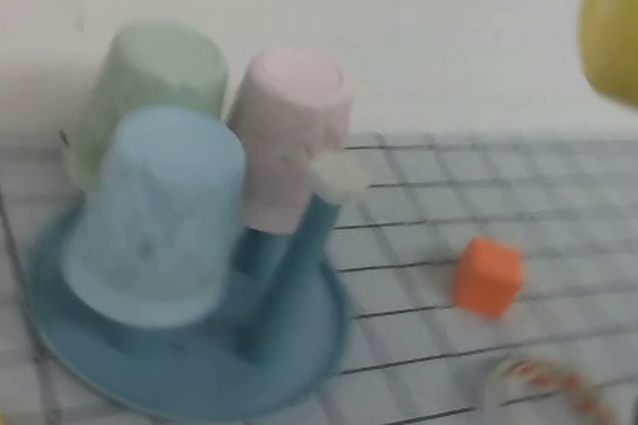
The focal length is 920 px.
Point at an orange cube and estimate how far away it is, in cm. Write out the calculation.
Location: (487, 276)
Opposite edges: (475, 312), (501, 243)
Apparent span = √((501 - 475)² + (312 - 243)²) = 74 px
True span ≈ 5.1 cm
Distance from the camera = focal length × true span / apparent span = 920 × 5.1 / 74 = 63.4 cm
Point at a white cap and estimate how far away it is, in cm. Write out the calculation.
Location: (340, 177)
Opposite edges: (312, 177), (368, 177)
Apparent span = 368 - 312 = 56 px
True span ≈ 2.8 cm
Distance from the camera = focal length × true span / apparent span = 920 × 2.8 / 56 = 46.0 cm
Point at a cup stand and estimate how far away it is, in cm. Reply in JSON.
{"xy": [214, 374], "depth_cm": 52.2}
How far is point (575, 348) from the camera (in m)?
0.636
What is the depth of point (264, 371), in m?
0.521
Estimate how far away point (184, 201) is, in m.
0.398
